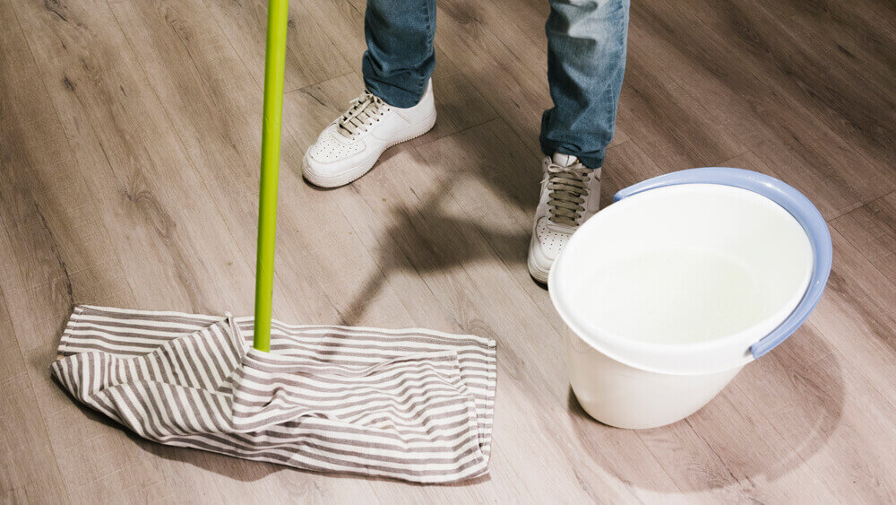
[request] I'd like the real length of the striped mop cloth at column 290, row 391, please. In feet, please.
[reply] 1.9
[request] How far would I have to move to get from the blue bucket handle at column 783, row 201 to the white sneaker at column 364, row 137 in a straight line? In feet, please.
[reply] 2.2
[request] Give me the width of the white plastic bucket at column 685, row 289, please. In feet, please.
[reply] 0.8
